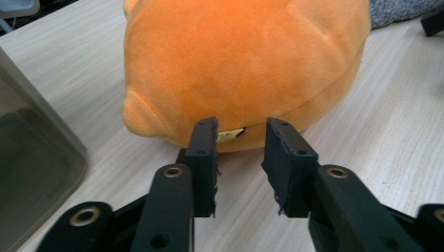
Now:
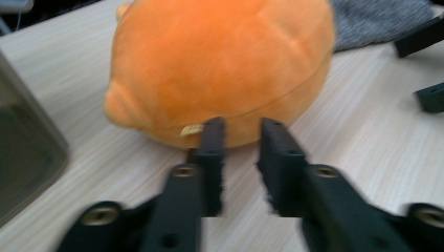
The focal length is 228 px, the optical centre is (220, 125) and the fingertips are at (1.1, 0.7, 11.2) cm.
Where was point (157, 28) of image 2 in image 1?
[175, 29]
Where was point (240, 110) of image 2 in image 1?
[270, 115]
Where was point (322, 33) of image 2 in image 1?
[357, 22]
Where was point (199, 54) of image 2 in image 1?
[225, 56]
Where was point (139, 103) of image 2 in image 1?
[161, 111]
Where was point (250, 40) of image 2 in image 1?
[280, 37]
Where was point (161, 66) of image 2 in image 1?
[183, 72]
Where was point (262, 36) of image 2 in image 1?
[293, 32]
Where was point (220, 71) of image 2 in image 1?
[248, 75]
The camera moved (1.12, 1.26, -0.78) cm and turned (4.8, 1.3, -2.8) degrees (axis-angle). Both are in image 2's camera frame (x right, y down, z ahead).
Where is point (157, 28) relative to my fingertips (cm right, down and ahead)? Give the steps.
In image 1: (175, 29)
Lens distortion: small
Corrected for the turn = (175, 29) rotated by (-4.8, -1.3, 2.8) degrees = (175, 48)
Parallax in y = 48 - 28 = 20 px
Pixels from centre = 48 - 125 = -77 px
Depth = (focal length * move down - pixels from centre * move ahead) / parallax = (228 * 1.26 - (-77) * (-0.78)) / 20 = (287.28 - 60.06) / 20 = 227.22 / 20 = 11.4 cm
Right of the camera = (x - centre x) * depth / focal length = (157 - 220) * 11.4 / 228 = -3.2 cm
Down from the camera = (y - centre y) * depth / focal length = (28 - 125) * 11.4 / 228 = -4.8 cm
Offset = (right, down, depth) - fingertips = (-3.2, -4.8, 11.4) - (1.1, 0.7, 11.2) = (-4.3, -5.5, 0.2) cm
Between the fingers? no
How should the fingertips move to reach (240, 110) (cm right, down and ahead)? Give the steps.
In image 1: (270, 115)
Lens distortion: small
Corrected for the turn = (270, 115) rotated by (-4.8, -1.3, 2.8) degrees = (265, 136)
Parallax in y = 136 - 110 = 26 px
Pixels from centre = 136 - 125 = 11 px
Depth = (focal length * move down - pixels from centre * move ahead) / parallax = (228 * 1.26 - 11 * (-0.78)) / 26 = (287.28 - (-8.58)) / 26 = 295.86 / 26 = 11.4 cm
Right of the camera = (x - centre x) * depth / focal length = (240 - 220) * 11.4 / 228 = 1.0 cm
Down from the camera = (y - centre y) * depth / focal length = (110 - 125) * 11.4 / 228 = -0.8 cm
Offset = (right, down, depth) - fingertips = (1.0, -0.8, 11.4) - (1.1, 0.7, 11.2) = (-0.1, -1.5, 0.2) cm
Between the fingers? maybe
